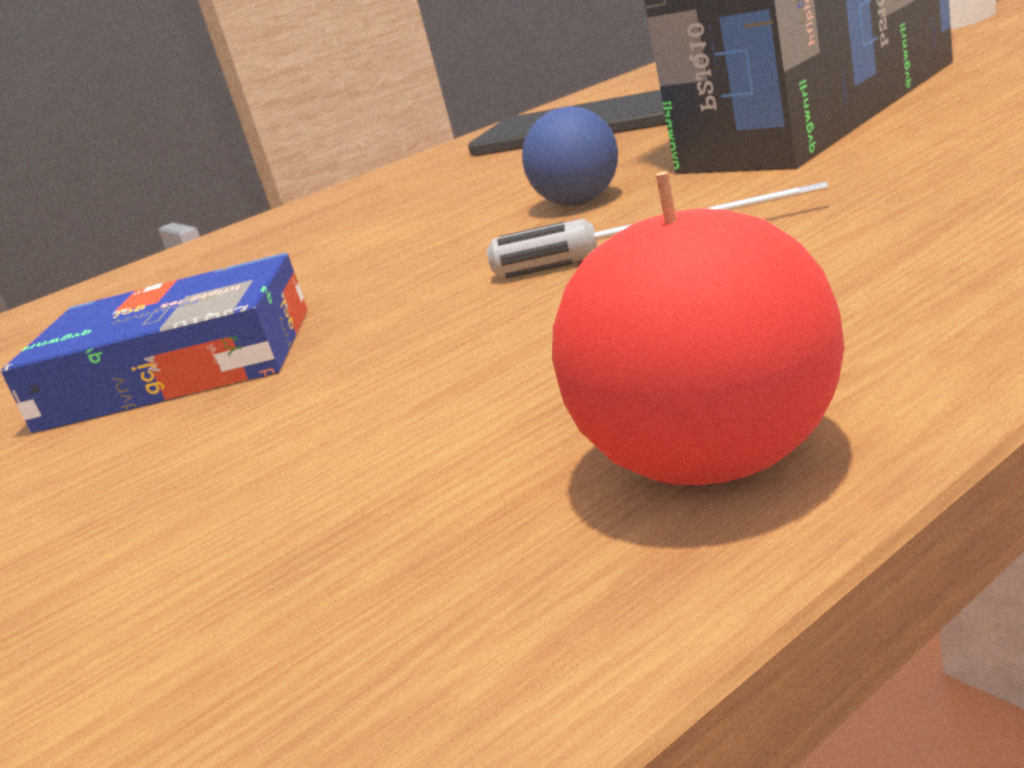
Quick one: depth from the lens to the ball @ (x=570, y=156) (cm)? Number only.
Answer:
42.6
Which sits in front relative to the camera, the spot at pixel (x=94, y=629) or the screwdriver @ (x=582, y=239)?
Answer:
spot at pixel (x=94, y=629)
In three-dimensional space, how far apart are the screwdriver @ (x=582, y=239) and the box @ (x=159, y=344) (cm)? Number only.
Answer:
15.3
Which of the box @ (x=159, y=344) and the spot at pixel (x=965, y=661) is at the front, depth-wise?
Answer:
box @ (x=159, y=344)
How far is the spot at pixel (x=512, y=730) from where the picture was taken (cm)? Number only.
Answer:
16.5
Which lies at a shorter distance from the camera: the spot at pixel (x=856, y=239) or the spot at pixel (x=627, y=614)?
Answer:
spot at pixel (x=627, y=614)
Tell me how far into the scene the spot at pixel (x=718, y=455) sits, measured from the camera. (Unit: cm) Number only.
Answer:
19.4
